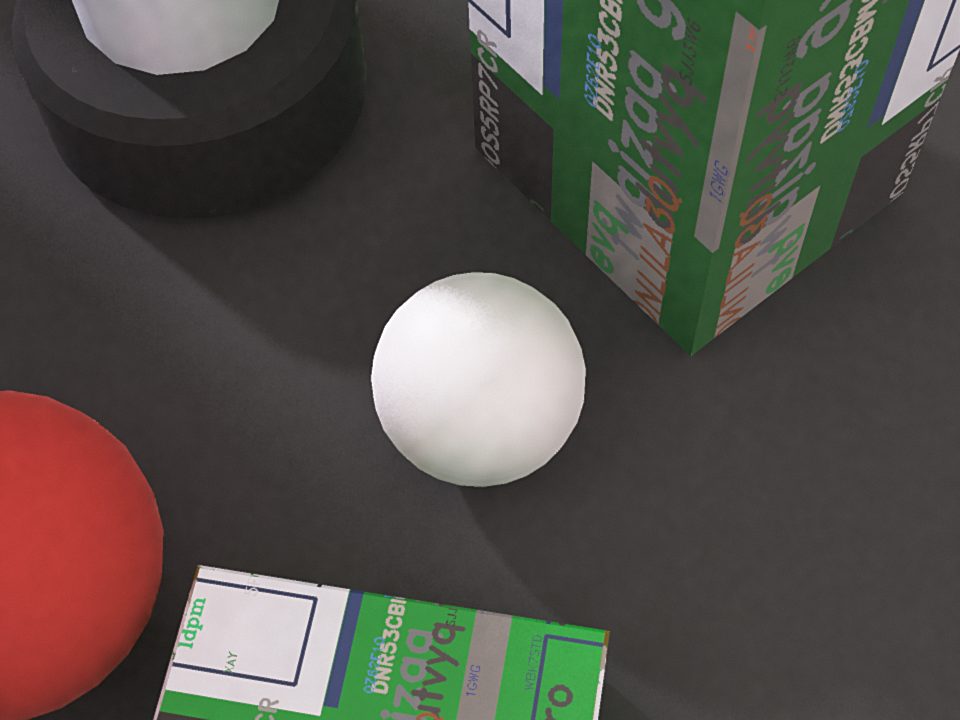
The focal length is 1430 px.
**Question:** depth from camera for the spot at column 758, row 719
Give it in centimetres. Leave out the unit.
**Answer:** 27.4

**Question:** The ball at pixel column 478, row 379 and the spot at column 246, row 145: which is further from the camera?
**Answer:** spot at column 246, row 145

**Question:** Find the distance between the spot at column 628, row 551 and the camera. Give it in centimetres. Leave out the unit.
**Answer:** 29.2

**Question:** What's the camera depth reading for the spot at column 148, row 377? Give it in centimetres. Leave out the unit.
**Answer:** 31.4

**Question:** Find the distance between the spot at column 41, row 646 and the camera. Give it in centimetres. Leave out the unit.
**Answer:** 24.2

